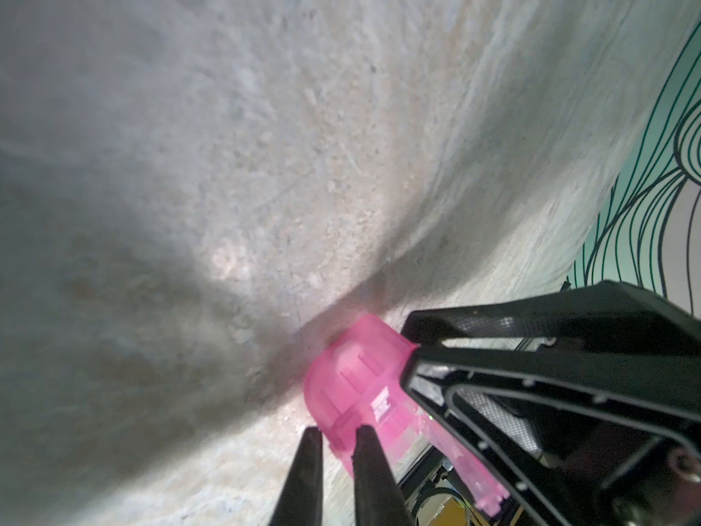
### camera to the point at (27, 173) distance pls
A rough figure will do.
It's about 4cm away.

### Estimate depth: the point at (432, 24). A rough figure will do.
About 8cm.

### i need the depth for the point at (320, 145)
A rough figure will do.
Looks like 7cm.

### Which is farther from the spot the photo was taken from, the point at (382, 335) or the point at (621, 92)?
The point at (621, 92) is the farther one.

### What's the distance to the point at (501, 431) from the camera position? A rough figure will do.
The depth is 10cm.

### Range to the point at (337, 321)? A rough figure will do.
Its depth is about 10cm.

